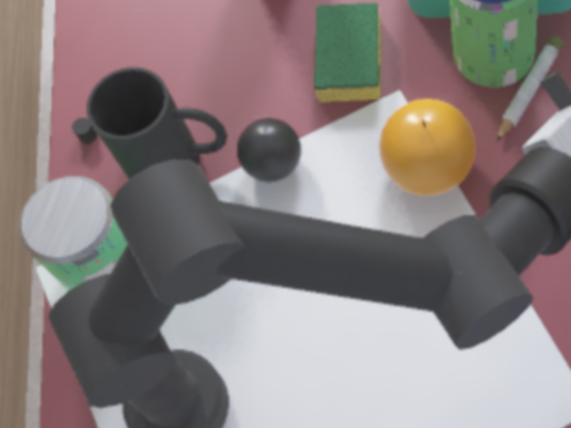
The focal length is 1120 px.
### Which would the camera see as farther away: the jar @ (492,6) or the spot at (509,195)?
the jar @ (492,6)

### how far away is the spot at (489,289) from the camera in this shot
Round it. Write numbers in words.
sixty-nine centimetres

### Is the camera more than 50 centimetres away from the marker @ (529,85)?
yes

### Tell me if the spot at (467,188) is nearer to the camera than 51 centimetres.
no

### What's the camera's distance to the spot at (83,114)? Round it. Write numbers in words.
one hundred seven centimetres

